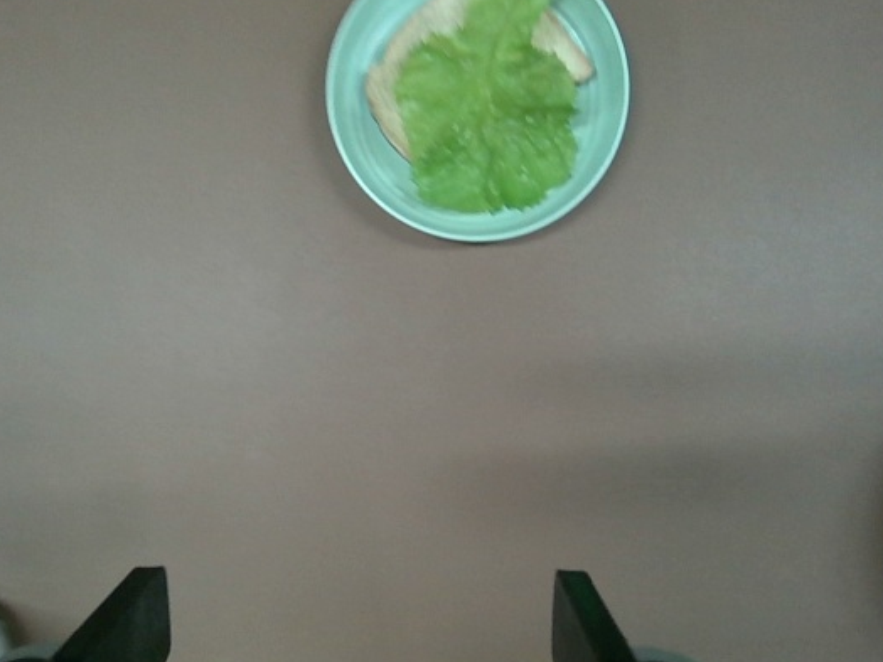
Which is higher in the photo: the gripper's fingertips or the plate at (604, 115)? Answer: In the photo, the plate at (604, 115) appears higher than the gripper's fingertips.
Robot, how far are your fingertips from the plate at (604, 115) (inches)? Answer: Around 14.9 inches, I'd say.
